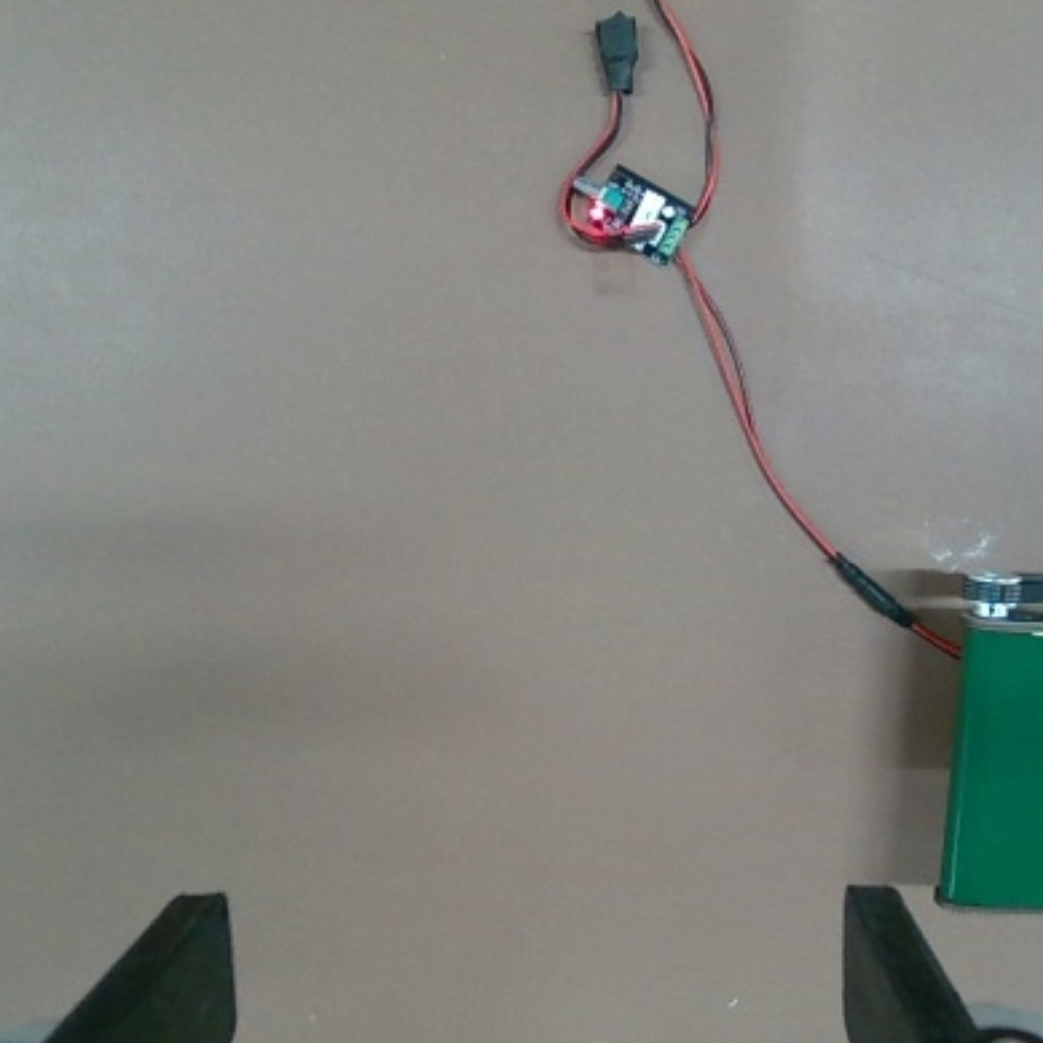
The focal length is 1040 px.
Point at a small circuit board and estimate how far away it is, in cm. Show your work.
Location: (628, 207)
Opposite edges: (592, 186), (681, 239)
Span in the image = √((681 − 592)² + (239 − 186)²) = 104 px
True span ≈ 5.5 cm
Distance from the camera = focal length × true span / span in the image = 1040 × 5.5 / 104 = 55.0 cm
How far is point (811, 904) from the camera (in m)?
0.61
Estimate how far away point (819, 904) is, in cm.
61.6
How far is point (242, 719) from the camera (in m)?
0.59
